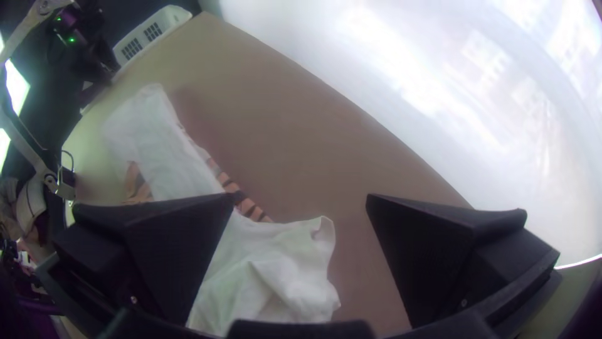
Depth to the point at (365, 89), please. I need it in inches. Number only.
24.8
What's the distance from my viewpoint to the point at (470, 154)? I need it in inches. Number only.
17.0
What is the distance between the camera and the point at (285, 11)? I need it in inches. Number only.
26.0
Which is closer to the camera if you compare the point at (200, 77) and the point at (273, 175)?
point at (273, 175)
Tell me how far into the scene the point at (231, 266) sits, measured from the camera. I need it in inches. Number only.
9.1
